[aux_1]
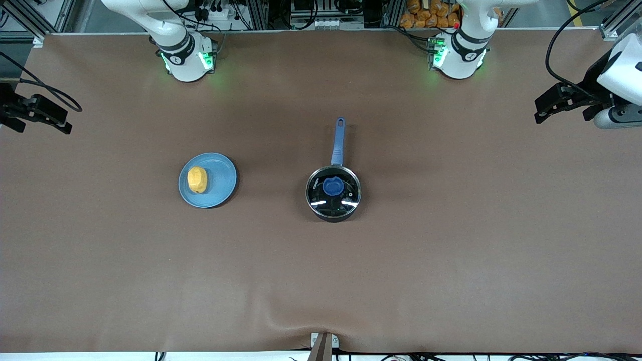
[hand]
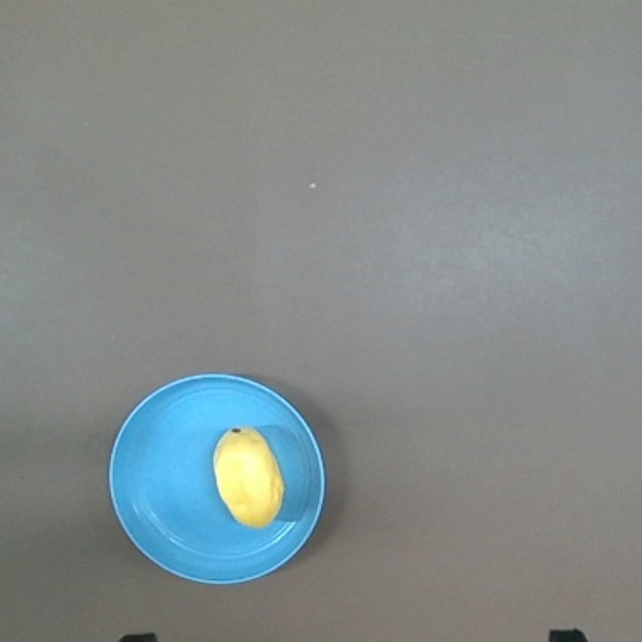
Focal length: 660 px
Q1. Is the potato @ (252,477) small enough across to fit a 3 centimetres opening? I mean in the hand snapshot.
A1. No.

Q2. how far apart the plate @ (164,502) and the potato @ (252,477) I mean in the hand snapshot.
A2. Somewhere around 11.7 centimetres.

